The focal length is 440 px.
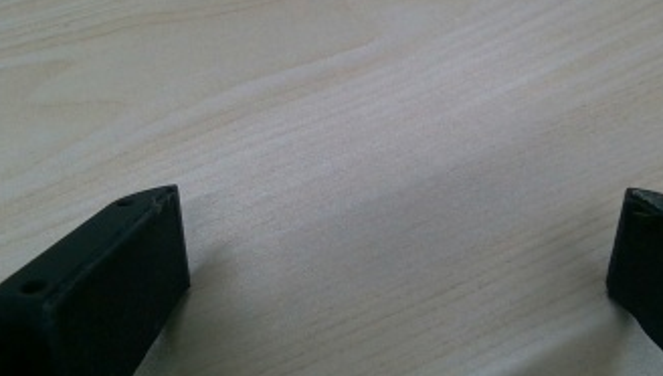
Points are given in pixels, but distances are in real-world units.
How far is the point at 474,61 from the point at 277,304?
0.088 metres

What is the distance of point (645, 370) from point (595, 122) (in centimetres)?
6.4

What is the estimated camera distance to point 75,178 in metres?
0.119

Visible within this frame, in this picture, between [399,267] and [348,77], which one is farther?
[348,77]

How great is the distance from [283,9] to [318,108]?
4.1 cm

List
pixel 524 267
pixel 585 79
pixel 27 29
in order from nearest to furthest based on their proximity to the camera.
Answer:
pixel 524 267
pixel 585 79
pixel 27 29

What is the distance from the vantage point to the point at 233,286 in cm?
10.6

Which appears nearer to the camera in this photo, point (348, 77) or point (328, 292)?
point (328, 292)

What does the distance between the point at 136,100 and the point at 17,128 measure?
0.108 feet

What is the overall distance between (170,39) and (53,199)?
58 mm

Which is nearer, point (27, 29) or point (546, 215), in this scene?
point (546, 215)

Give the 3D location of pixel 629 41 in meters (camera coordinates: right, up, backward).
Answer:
(0.091, 0.045, -0.128)

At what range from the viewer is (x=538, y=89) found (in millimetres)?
122

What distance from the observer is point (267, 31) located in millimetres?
138

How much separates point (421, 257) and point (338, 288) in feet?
0.069

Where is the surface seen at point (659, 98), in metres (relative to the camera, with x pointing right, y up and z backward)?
(0.094, 0.026, -0.118)

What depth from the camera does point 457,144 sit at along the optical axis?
0.116 meters

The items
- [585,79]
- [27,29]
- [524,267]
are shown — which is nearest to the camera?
[524,267]

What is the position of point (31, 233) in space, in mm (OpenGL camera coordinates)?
(-75, -11, -114)

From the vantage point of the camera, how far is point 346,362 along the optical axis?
97 mm

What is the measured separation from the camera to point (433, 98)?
4.85 inches

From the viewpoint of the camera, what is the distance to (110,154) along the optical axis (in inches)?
4.80

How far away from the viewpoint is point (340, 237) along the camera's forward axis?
0.355 feet
